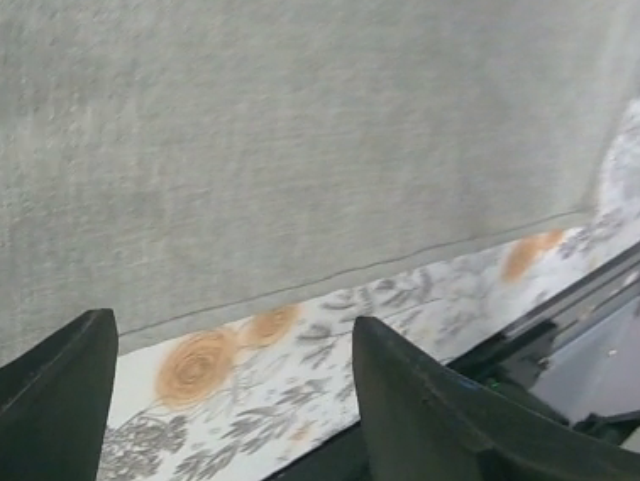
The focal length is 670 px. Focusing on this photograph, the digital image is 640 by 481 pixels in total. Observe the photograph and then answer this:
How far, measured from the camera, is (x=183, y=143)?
0.218 metres

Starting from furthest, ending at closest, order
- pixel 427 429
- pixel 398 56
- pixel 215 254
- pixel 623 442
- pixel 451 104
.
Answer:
pixel 623 442
pixel 451 104
pixel 398 56
pixel 215 254
pixel 427 429

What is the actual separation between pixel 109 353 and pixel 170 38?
3.94 inches

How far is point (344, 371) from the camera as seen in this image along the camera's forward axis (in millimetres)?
369

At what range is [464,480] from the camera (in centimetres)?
8.0

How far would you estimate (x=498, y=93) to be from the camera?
0.340 metres

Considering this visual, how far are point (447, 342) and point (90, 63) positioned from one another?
0.325 m

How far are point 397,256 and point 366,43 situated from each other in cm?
12.5

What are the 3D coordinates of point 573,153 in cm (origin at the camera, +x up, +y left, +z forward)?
(5.4, -15.6, 43.5)

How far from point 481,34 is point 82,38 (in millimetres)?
192

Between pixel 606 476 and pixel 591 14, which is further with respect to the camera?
pixel 591 14

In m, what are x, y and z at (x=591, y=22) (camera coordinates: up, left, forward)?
(0.115, -0.143, 0.371)

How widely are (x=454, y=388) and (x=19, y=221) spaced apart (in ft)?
0.467

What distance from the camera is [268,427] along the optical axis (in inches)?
13.46

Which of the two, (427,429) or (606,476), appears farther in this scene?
(427,429)

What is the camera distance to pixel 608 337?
70.9 centimetres

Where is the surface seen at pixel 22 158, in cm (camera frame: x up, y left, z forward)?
(2.3, 8.4, 18.0)

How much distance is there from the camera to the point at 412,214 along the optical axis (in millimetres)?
338

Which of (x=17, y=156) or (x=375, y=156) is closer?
(x=17, y=156)

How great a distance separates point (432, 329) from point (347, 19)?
22.9 cm

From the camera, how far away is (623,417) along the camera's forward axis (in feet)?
1.465

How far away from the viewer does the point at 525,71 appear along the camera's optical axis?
0.348m

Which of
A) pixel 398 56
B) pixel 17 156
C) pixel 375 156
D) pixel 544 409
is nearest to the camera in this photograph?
pixel 17 156
